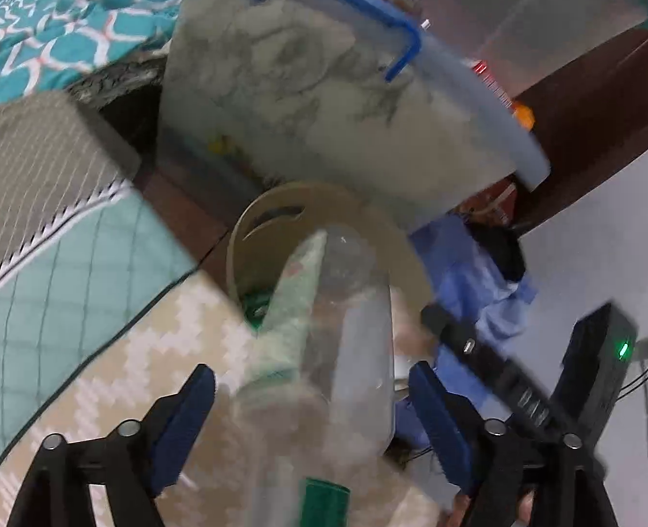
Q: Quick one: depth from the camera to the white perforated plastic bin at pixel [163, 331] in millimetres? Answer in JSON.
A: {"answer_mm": null}
